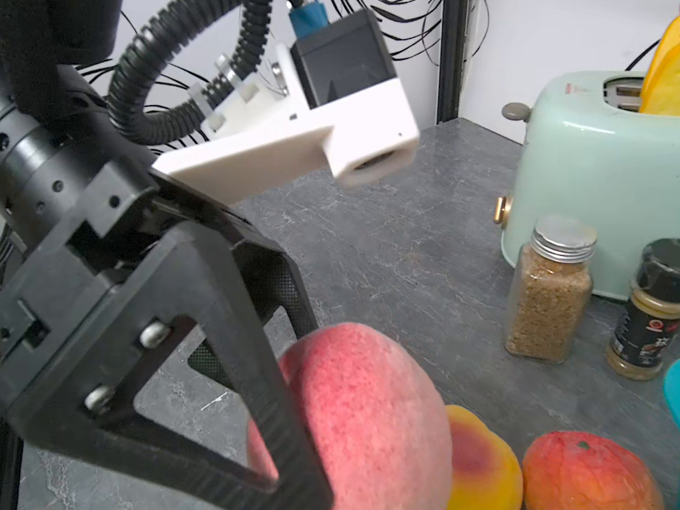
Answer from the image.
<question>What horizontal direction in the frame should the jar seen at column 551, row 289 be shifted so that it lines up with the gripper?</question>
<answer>left</answer>
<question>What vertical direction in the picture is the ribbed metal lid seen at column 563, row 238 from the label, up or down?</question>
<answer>up</answer>
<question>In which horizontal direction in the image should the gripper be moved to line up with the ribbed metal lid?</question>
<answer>right</answer>
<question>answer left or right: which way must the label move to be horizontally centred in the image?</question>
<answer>left</answer>
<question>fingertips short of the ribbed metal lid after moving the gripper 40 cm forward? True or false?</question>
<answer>false</answer>
